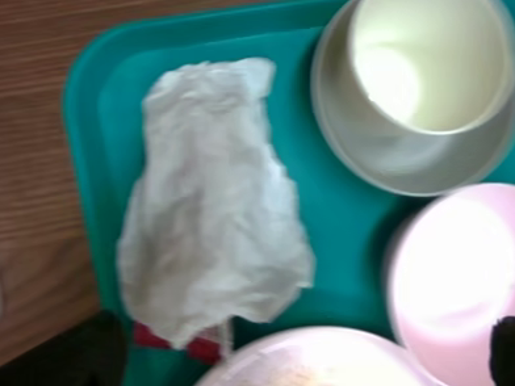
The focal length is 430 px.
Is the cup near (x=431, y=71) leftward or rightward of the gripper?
right
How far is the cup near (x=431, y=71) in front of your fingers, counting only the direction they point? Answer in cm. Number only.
13.2
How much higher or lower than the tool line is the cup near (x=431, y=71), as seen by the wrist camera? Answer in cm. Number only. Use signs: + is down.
-3.1
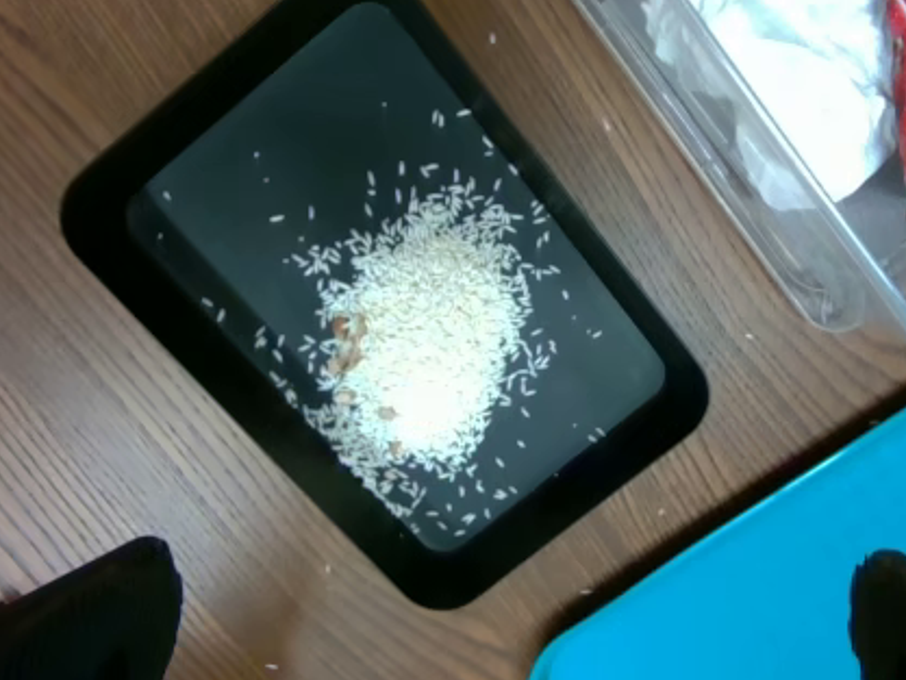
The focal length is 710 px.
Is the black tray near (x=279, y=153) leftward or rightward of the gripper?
left
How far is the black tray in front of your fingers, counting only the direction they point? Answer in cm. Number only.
27.6
